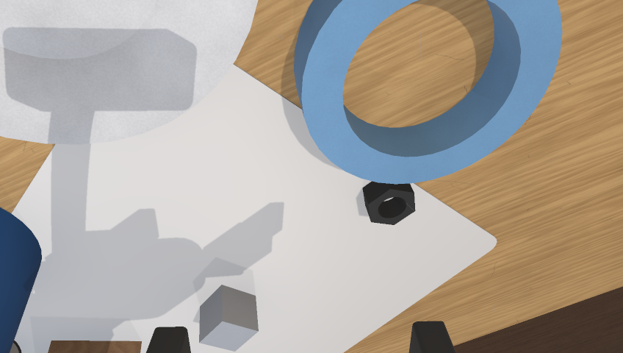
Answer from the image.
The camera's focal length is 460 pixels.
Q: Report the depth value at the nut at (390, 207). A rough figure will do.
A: Estimated at 26 centimeters.
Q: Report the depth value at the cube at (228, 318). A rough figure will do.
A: Estimated at 28 centimeters.
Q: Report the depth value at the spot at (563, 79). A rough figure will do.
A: Estimated at 23 centimeters.
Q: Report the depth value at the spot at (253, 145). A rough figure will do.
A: Estimated at 23 centimeters.
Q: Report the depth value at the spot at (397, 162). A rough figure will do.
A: Estimated at 22 centimeters.
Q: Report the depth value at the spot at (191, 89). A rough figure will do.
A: Estimated at 19 centimeters.
